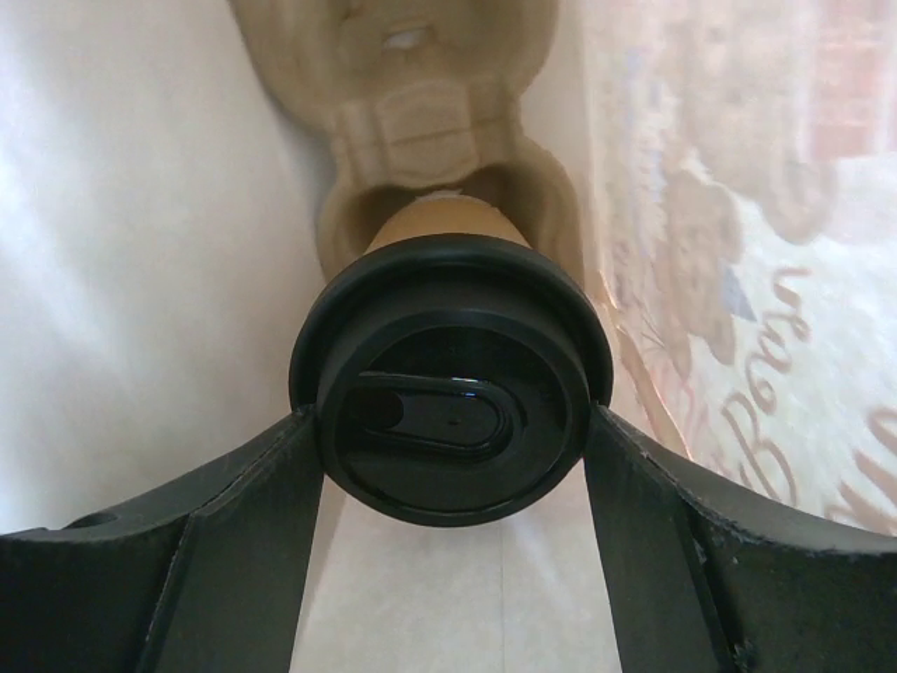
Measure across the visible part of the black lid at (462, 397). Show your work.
Physical size ≈ 7.8 cm
Edges: (386, 247), (519, 508)
Size in pixels = √((519 − 386)² + (508 − 247)²) = 293 px
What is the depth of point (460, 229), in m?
0.157
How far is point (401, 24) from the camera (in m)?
0.212
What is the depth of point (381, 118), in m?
0.220
